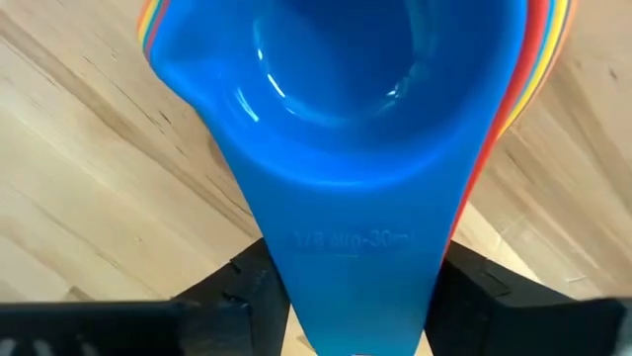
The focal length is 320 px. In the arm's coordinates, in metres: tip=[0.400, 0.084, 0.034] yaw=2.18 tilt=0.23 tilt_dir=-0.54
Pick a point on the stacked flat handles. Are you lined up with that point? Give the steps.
Stacked flat handles: pixel (295, 287)
Where the gripper would land: (352, 232)
Gap right in the image: about -0.010 m
Gap up in the image: about 0.007 m (measured in the arm's xy plane; from this camera angle, the point appears below the landing spot)
Image right, in the arm's axes = (cos(yaw), sin(yaw)) = (cos(2.18), sin(2.18)) = (-0.572, 0.820)
Image up, in the arm's axes = (-sin(yaw), cos(yaw)) = (-0.820, -0.572)
Move = gap right * image right + gap up * image up = -0.010 * (-0.572, 0.820) + 0.007 * (-0.820, -0.572) = (0.000, -0.012) m
New position = tip + move = (0.400, 0.084) + (0.000, -0.012) = (0.400, 0.072) m
Distance to move = sqrt(0.000^2 + (-0.012)^2) = 0.012 m
Lined up (within 0.02 m)? 0.012 < 0.02, so yes
